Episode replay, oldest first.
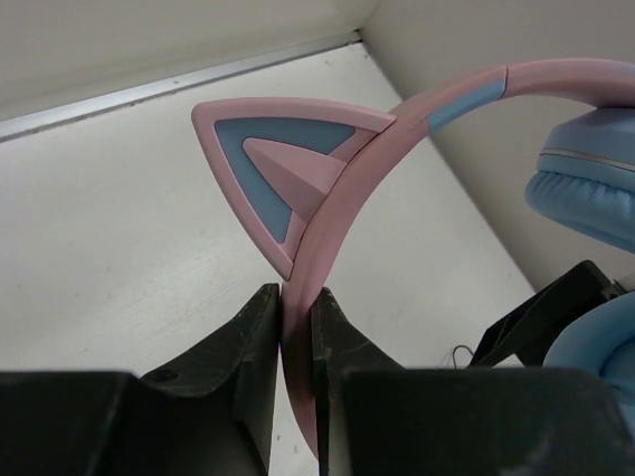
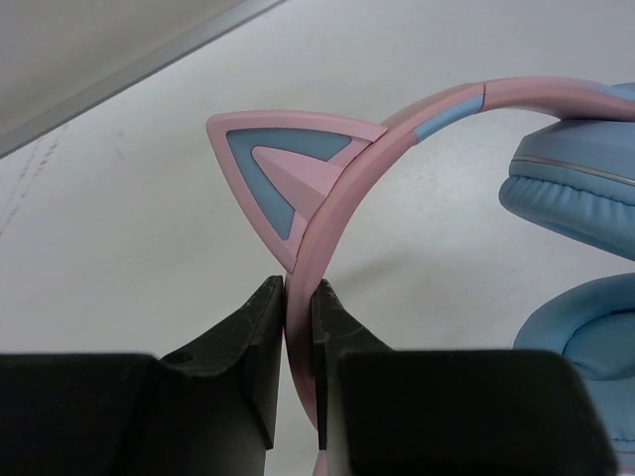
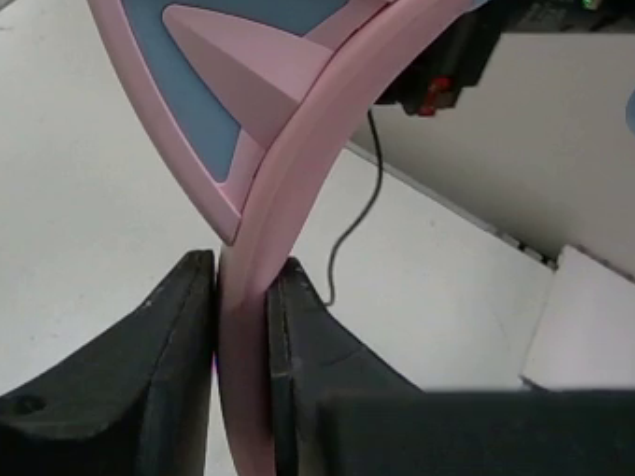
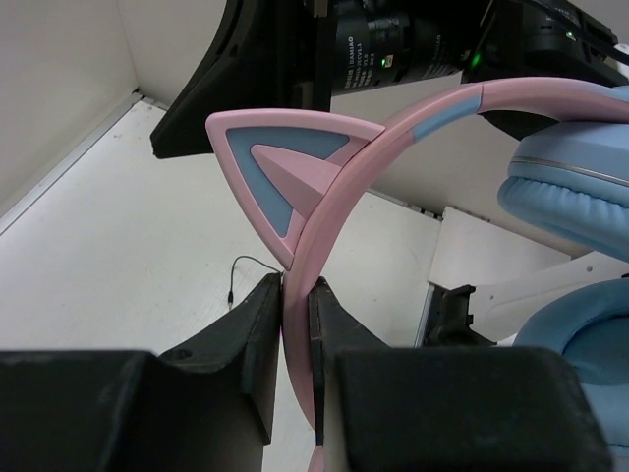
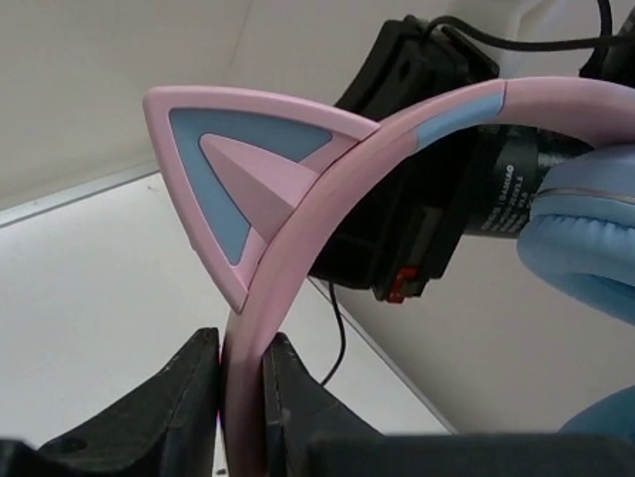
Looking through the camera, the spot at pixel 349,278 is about 25.3 centimetres away.
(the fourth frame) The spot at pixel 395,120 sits 12.8 centimetres from the camera.
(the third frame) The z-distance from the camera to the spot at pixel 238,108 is 12.8 centimetres.
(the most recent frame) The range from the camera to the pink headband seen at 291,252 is 12.9 centimetres.
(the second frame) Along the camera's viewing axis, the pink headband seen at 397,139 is 12.7 centimetres out.
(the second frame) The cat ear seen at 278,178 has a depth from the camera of 13.0 centimetres.
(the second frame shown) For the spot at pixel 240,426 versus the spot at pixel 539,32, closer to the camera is the spot at pixel 240,426.
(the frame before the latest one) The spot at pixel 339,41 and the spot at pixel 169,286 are 51.8 centimetres apart.
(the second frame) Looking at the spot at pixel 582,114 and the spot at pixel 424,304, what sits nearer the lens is the spot at pixel 582,114.
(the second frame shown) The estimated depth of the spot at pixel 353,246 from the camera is 39.9 centimetres.
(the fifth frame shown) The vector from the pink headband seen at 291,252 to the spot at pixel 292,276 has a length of 0.6 centimetres.
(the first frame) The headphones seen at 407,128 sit 12.7 centimetres from the camera.
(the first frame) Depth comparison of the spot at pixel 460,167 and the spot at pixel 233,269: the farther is the spot at pixel 460,167.
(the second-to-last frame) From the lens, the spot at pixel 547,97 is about 12.8 centimetres away.
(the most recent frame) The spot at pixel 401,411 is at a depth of 76.2 centimetres.
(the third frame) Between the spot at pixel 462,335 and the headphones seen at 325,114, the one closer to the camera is the headphones seen at 325,114.
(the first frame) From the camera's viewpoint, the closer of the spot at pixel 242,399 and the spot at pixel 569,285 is the spot at pixel 242,399.
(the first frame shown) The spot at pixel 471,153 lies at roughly 89.0 centimetres from the camera.
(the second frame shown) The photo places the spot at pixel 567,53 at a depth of 38.8 centimetres.
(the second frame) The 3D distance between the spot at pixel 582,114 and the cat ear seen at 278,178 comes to 11.0 centimetres.
